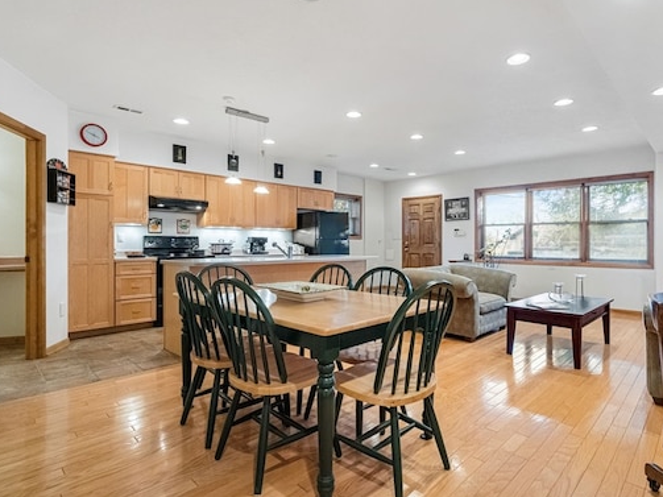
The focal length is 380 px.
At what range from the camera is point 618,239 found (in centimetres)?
567

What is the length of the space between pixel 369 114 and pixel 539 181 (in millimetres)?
3992

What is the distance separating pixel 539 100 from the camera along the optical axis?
3.60 metres

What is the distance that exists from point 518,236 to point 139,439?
21.5ft

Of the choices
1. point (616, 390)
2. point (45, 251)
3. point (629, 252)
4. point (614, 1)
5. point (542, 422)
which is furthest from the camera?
point (629, 252)

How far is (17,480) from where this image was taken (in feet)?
6.39

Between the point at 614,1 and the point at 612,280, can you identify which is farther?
the point at 612,280

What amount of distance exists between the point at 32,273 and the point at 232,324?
3053mm

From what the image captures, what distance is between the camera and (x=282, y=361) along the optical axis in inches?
69.8

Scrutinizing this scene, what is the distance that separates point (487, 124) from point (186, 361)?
4072mm

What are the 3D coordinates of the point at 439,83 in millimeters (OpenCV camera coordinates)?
(973, -1468, 3284)

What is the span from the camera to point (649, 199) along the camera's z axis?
533 cm

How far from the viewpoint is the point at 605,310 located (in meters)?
3.87

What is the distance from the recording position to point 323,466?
163cm

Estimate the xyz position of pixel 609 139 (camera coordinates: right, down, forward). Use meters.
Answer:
(3.90, -1.53, 4.97)

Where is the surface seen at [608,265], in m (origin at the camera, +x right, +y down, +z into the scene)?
(4.43, 0.27, 5.68)

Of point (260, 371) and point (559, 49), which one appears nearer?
point (260, 371)

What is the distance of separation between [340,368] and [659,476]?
6.01 feet

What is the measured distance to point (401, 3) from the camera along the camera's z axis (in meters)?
2.17

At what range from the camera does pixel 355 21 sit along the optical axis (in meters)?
2.38

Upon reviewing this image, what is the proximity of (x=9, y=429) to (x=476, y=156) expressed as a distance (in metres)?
6.30

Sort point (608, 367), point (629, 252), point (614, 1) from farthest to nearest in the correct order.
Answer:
point (629, 252) > point (608, 367) > point (614, 1)

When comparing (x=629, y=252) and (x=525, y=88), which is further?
(x=629, y=252)
